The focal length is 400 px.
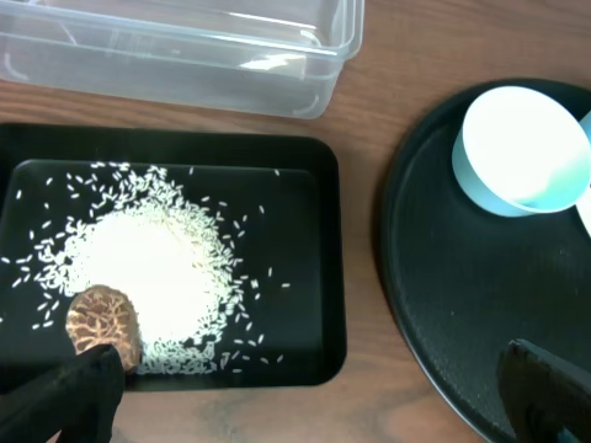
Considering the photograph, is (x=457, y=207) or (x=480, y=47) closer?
(x=457, y=207)

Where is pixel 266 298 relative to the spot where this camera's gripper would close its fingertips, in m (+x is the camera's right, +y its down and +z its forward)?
(-0.025, 0.026, 0.217)

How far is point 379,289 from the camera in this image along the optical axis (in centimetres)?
32.6

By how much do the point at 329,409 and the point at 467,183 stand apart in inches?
8.70

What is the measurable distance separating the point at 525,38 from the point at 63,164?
19.23 inches

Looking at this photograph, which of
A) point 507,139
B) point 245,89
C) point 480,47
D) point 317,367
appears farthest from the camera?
point 480,47

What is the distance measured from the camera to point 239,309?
1.007 feet

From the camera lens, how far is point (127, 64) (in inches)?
12.26

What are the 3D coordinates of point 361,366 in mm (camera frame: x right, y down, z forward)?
(51, 111, 305)

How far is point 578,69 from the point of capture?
0.432m

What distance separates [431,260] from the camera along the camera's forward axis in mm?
335

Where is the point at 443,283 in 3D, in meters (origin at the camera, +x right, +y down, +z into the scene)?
(0.124, 0.052, 0.329)

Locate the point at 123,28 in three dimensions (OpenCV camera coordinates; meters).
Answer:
(-0.115, -0.129, 0.272)

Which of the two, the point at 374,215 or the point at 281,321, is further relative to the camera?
the point at 374,215

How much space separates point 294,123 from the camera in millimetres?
370

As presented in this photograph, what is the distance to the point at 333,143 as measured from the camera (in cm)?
36.7

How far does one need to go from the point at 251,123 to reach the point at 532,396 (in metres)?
0.324

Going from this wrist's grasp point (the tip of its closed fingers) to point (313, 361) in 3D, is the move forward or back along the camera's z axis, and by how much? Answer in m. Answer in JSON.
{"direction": "forward", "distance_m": 0.205}

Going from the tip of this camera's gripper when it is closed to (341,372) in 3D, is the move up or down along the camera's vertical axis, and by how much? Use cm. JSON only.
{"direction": "down", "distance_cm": 8.1}

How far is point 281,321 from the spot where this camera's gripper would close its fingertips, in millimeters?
217

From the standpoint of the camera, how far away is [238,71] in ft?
1.009

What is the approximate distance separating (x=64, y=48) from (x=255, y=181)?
171 millimetres

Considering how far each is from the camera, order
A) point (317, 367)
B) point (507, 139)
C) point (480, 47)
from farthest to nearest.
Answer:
1. point (480, 47)
2. point (507, 139)
3. point (317, 367)

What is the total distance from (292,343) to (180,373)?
83 mm

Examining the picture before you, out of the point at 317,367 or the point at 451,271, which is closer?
the point at 317,367

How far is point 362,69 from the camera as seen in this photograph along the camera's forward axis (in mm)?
400

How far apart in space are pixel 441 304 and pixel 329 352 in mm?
102
